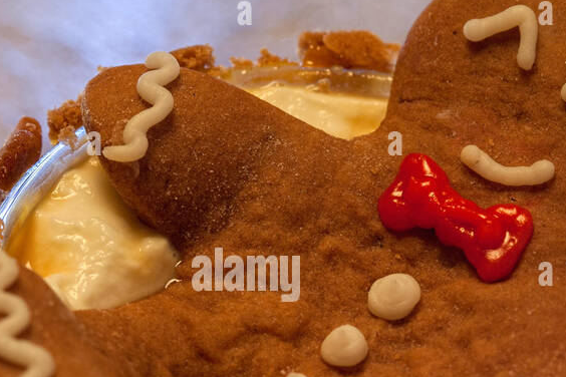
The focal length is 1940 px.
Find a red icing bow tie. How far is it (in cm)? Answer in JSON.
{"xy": [455, 217], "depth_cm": 20.2}
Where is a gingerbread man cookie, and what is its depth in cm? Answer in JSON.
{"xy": [366, 228], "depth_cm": 20.6}
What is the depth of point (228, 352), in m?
0.20
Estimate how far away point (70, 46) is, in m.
0.35
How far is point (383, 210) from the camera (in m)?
0.20
